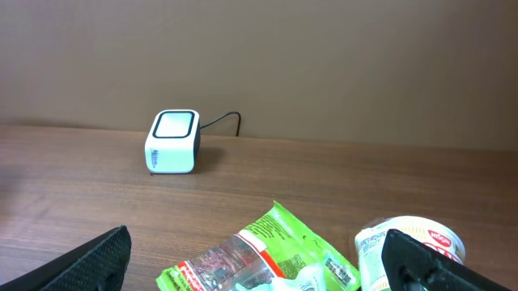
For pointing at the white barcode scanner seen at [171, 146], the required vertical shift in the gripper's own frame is down.
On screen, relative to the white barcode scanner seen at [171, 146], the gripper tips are lower.
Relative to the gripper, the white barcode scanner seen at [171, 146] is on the left.
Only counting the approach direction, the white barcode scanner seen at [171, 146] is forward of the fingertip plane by 0.358 m.
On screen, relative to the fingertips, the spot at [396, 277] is lower.
